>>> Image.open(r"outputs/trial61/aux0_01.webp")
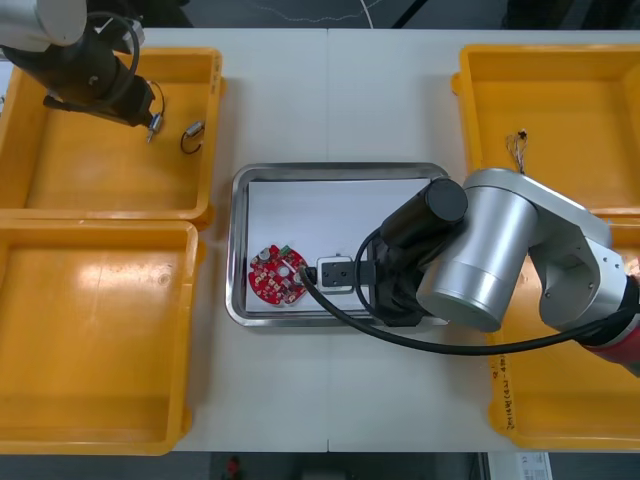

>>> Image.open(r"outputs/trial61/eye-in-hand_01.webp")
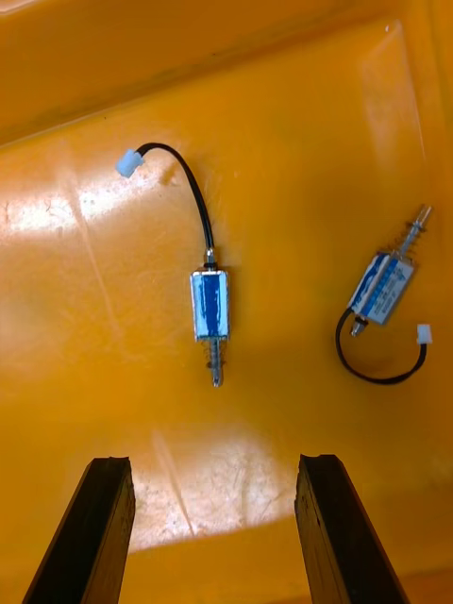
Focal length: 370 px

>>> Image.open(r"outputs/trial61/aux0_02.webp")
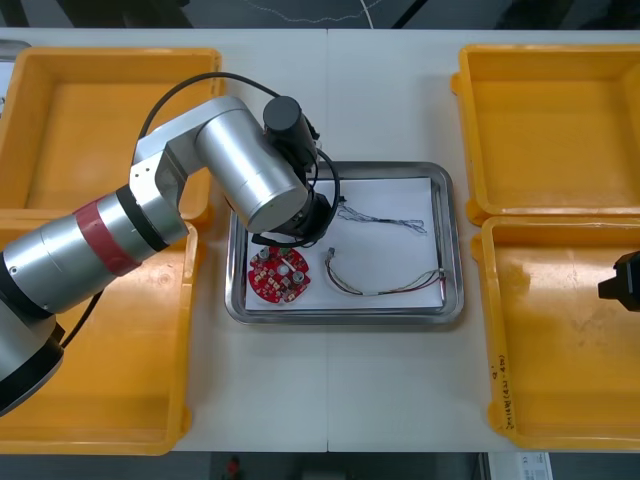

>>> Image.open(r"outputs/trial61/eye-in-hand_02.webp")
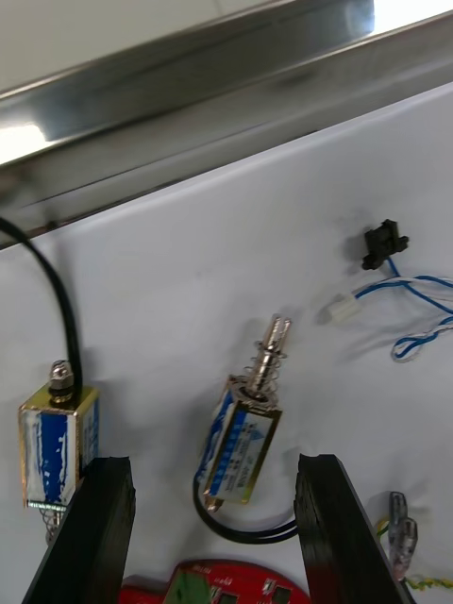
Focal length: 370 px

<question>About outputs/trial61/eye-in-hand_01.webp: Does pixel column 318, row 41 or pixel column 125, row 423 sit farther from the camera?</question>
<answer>Pixel column 125, row 423</answer>
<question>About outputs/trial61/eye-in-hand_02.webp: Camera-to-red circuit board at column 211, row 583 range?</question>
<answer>12 centimeters</answer>
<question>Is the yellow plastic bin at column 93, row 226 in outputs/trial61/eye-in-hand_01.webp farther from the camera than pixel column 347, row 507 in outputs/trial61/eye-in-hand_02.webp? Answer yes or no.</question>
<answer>Yes</answer>
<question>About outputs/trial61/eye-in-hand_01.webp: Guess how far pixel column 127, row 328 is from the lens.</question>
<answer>17 centimeters</answer>
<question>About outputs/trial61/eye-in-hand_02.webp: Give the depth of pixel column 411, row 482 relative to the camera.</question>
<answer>13 centimeters</answer>
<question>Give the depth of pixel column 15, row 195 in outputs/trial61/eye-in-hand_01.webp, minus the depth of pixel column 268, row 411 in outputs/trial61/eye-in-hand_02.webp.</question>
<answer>6 centimeters</answer>
